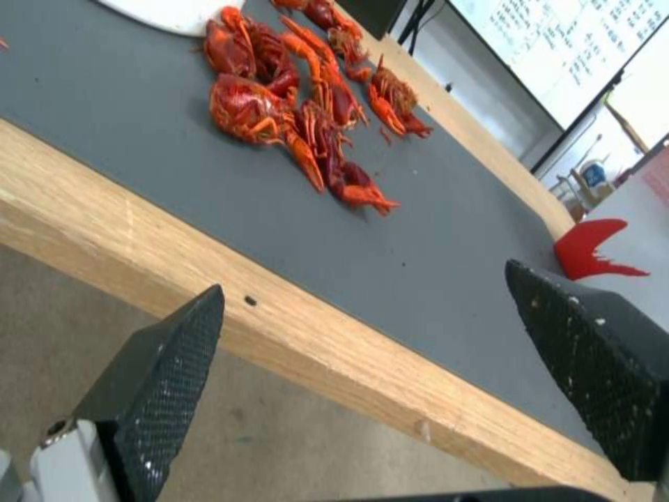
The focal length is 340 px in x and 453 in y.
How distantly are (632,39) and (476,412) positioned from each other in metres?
3.119

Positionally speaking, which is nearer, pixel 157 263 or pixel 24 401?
pixel 157 263

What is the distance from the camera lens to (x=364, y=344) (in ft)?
0.653

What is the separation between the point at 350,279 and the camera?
0.722 ft

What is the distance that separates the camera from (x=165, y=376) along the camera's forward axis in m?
0.080

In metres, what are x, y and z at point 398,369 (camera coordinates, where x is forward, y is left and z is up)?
(0.205, -0.039, -0.052)

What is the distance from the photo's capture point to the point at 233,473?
0.826 meters

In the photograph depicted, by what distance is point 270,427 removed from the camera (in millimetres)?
937

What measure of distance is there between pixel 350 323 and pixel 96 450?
0.147m

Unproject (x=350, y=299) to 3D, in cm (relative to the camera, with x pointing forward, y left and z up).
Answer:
(21.0, -1.0, -2.1)

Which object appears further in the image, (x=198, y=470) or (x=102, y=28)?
(x=198, y=470)

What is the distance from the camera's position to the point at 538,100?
102.86 inches

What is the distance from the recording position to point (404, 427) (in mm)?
203

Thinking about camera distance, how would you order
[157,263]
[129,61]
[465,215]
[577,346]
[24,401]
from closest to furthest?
[577,346] < [157,263] < [129,61] < [465,215] < [24,401]

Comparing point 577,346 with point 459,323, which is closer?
point 577,346

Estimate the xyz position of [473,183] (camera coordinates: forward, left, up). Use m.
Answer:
(0.492, -0.203, 0.077)

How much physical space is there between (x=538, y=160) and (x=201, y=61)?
3459 millimetres

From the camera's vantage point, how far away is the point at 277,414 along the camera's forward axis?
0.971 m

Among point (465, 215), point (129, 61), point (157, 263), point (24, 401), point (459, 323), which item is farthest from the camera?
point (24, 401)

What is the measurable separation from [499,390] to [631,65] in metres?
3.166

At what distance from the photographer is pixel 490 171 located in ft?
1.984

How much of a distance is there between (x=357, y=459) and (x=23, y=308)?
92.3 cm

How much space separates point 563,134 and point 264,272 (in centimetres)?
336.8
